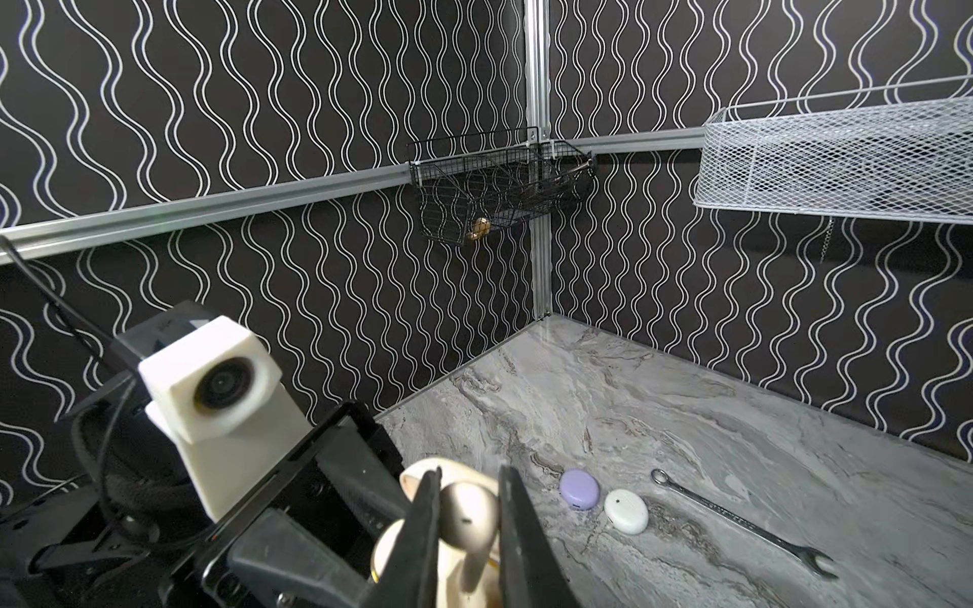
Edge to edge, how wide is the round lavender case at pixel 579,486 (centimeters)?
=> 5 centimeters.
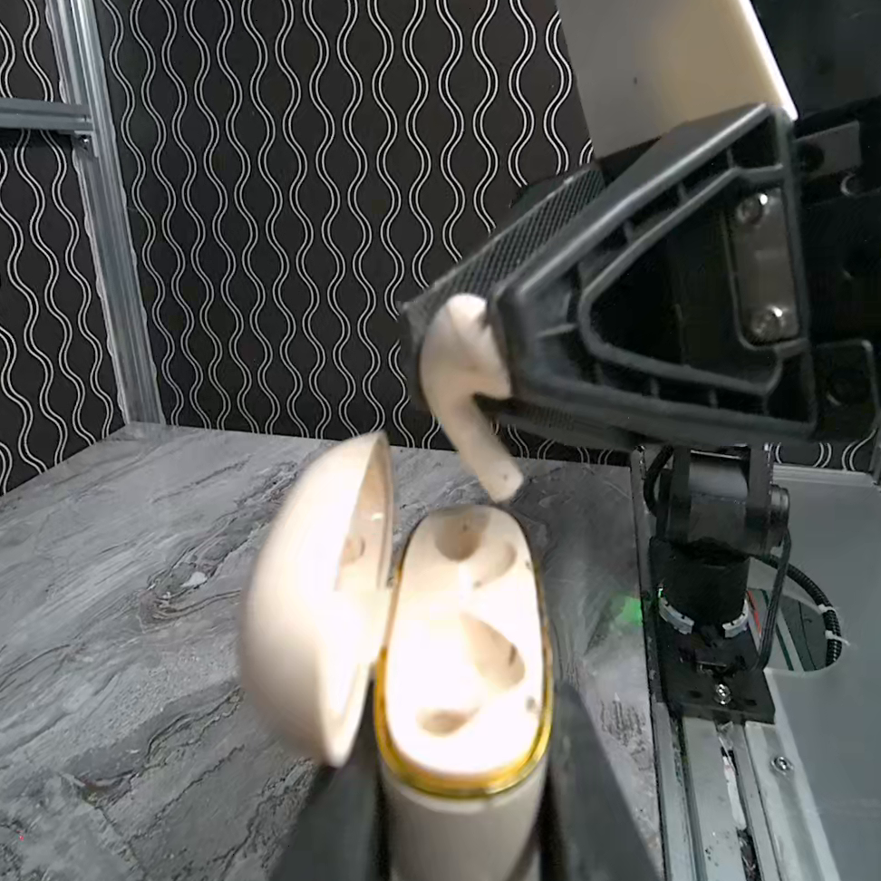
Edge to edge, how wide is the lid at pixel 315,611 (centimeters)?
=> 2 centimeters.
